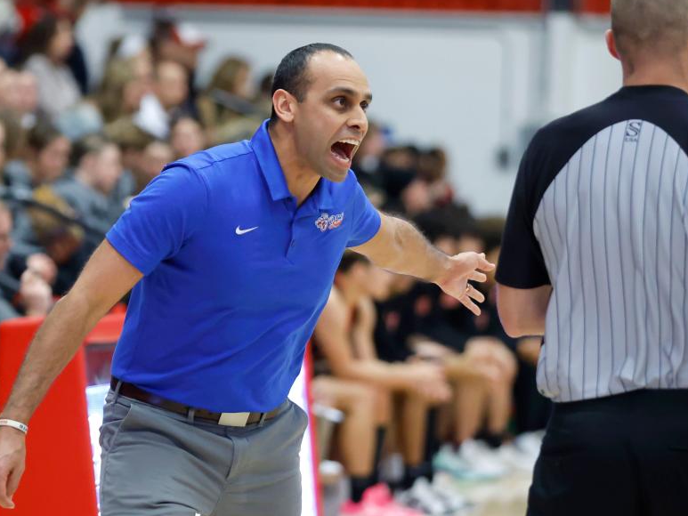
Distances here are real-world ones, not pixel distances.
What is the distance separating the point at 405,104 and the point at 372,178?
581cm

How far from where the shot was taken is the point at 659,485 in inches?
199

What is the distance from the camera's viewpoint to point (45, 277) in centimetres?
1039

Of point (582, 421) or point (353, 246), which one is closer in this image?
point (582, 421)

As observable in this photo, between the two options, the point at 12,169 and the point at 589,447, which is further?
the point at 12,169

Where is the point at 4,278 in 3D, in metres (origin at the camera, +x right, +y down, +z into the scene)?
(-1.35, 0.08, 10.38)

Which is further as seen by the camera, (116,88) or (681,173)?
(116,88)

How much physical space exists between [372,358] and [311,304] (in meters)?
7.03

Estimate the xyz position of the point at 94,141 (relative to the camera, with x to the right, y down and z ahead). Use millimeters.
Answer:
(-1395, -650, 14603)

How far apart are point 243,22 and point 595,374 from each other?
19611 mm

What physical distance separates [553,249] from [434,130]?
757 inches

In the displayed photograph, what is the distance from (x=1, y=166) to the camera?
13095 mm

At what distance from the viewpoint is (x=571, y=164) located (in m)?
5.37

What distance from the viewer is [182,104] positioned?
66.6 ft

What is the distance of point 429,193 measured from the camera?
1917 cm

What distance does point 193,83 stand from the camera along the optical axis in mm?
21830

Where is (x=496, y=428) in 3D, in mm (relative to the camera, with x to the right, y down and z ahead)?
(921, 1031, 15780)

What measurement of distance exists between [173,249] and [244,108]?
15518mm

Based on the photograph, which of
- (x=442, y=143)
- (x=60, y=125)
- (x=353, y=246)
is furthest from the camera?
(x=442, y=143)

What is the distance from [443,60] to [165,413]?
18988mm

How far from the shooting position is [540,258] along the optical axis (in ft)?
18.6

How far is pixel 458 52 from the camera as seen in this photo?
24580 millimetres

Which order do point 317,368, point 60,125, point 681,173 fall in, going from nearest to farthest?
1. point 681,173
2. point 317,368
3. point 60,125
